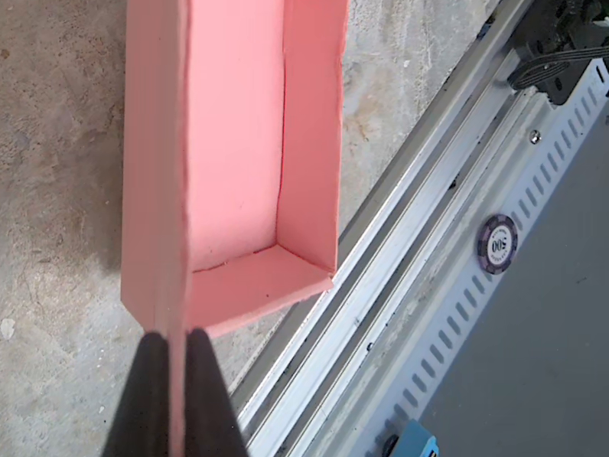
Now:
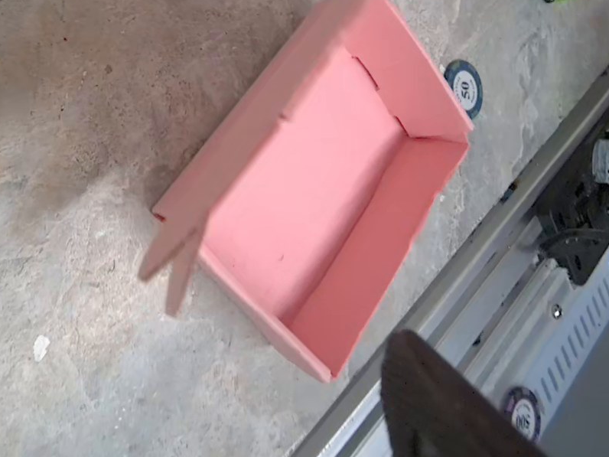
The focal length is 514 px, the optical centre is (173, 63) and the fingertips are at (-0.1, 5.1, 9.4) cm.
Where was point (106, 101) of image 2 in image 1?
[11, 87]
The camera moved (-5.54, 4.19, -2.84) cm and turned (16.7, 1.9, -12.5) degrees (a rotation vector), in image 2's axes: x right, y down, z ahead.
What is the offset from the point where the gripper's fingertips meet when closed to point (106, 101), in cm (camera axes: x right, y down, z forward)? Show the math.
In image 1: (11, 87)
Lens distortion: small
With the camera's turn undone = (11, 87) rotated by (-16.7, -1.9, 12.5) degrees = (-35, 203)
Disparity in x = -35 − 106 = -141 px
Pixels from centre = -35 − 173 = -208 px
Depth = (focal length × move right − pixels from centre × move ahead) / disparity = (514 × (-5.54) − (-208) × (-2.84)) / (-141) = (-2847.56 − 590.72) / (-141) = -3438.28 / (-141) = 24.4 cm
Right of the camera = (x − centre x) × depth / focal length = (106 − 173) × 24.4 / 514 = -3.2 cm
Down from the camera = (y − centre y) × depth / focal length = (101 − 63) × 24.4 / 514 = 1.8 cm
From the fingertips = (right, down, depth) − fingertips = (-3.2, 1.8, 24.4) − (-0.1, 5.1, 9.4) = (-3.1, -3.3, 15.0) cm
Would the fingertips close on that exact spot? no
